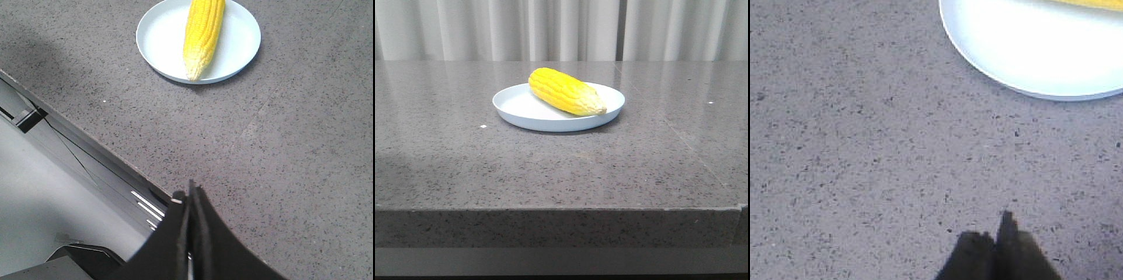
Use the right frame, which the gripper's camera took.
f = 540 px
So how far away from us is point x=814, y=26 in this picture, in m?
It's about 0.42 m away.
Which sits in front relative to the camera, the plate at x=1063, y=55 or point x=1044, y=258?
Point x=1044, y=258 is nearer the lens.
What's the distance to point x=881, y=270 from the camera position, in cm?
About 31 cm.
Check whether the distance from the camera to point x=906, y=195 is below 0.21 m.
No
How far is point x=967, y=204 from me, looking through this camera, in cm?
Point x=967, y=204 sits about 32 cm away.
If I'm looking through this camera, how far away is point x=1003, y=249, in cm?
It's 11 cm away.
